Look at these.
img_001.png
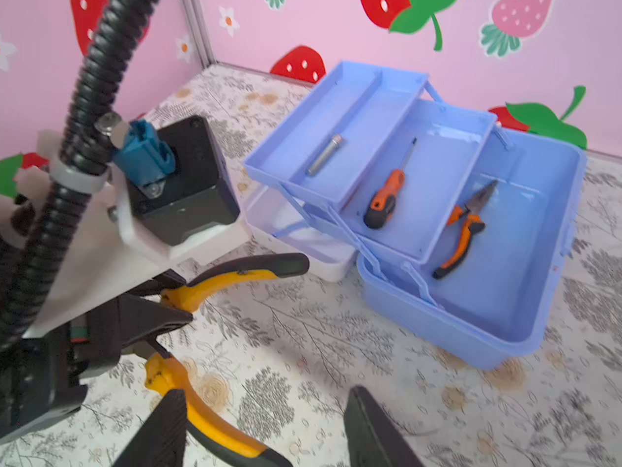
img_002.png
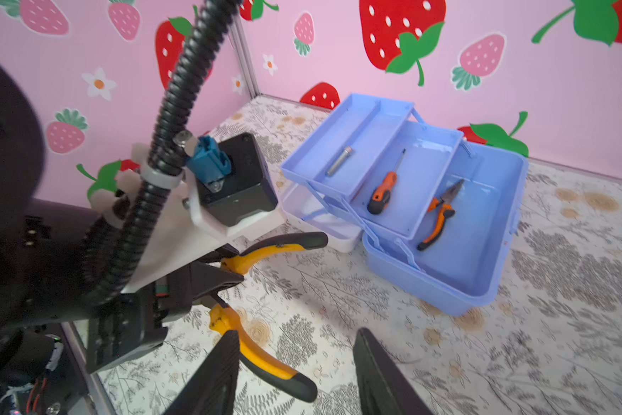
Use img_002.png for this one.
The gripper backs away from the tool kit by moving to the left.
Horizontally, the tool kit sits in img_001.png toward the right.
